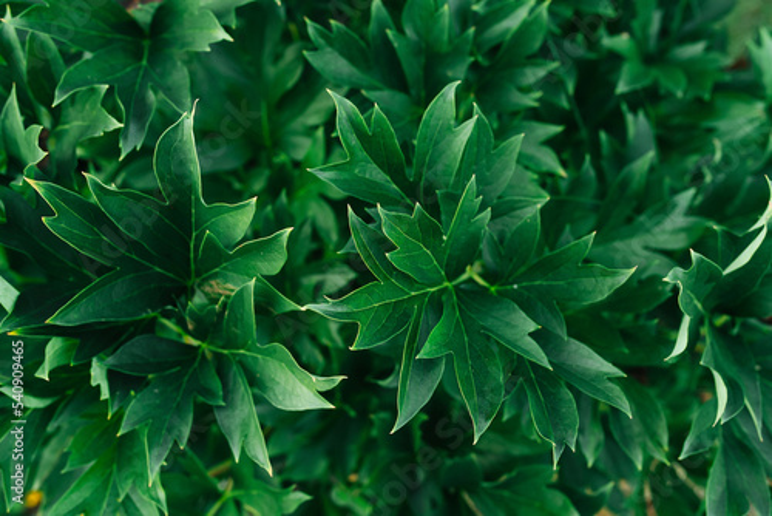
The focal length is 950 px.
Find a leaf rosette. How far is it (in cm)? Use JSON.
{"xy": [463, 269], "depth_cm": 69.9}
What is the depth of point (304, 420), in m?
0.860
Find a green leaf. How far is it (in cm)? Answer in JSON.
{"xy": [159, 240], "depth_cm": 68.4}
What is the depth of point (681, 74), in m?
0.900
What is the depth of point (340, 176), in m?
0.682
